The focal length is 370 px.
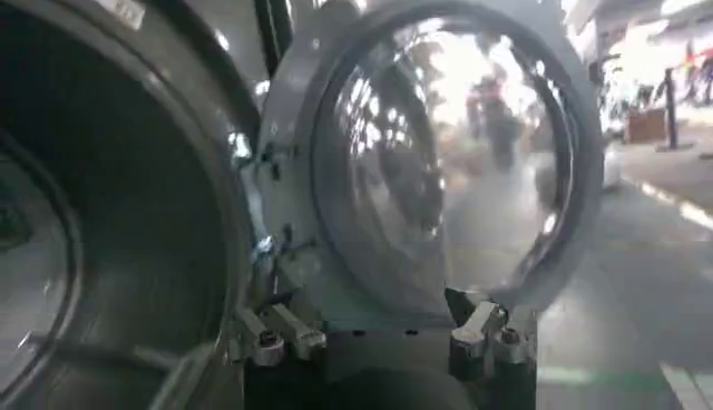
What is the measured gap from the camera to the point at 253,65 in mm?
461
